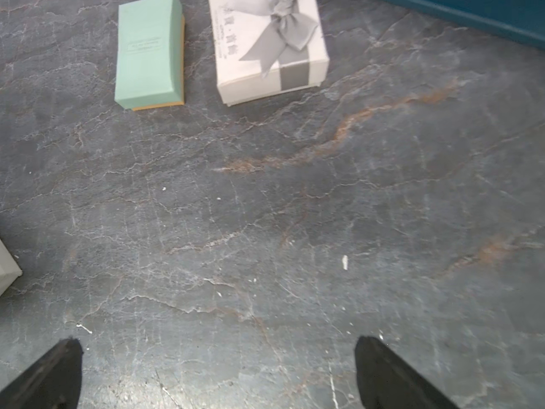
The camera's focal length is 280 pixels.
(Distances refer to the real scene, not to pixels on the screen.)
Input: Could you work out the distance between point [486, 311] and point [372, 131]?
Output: 12.3 centimetres.
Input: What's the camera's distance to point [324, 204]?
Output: 21.1 centimetres.
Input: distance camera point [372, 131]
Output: 21.5 centimetres.
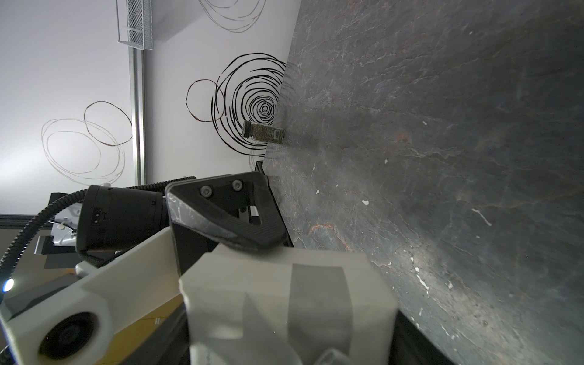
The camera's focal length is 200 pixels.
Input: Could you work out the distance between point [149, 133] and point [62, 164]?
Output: 26.1 centimetres.
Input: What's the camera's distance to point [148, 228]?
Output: 19.1 centimetres.
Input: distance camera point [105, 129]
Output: 60.0 centimetres.
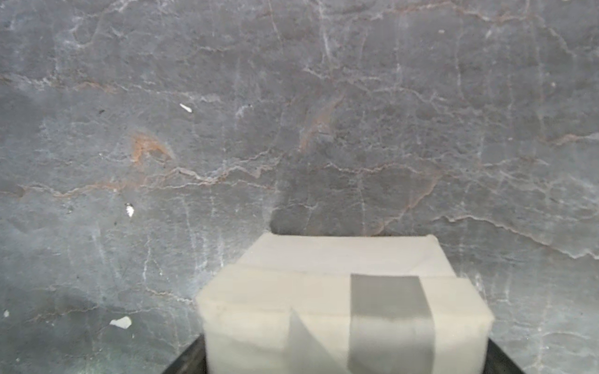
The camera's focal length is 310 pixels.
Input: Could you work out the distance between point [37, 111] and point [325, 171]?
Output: 13.2 centimetres.
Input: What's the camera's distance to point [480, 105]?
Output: 10.8 centimetres.
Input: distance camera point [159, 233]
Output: 15.4 centimetres.
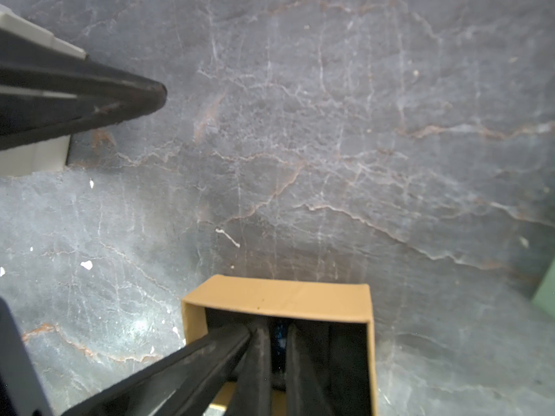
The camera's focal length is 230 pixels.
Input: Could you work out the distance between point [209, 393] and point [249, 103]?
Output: 10.5 centimetres.
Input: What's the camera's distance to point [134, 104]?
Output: 8.7 centimetres.
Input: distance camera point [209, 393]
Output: 7.6 centimetres.
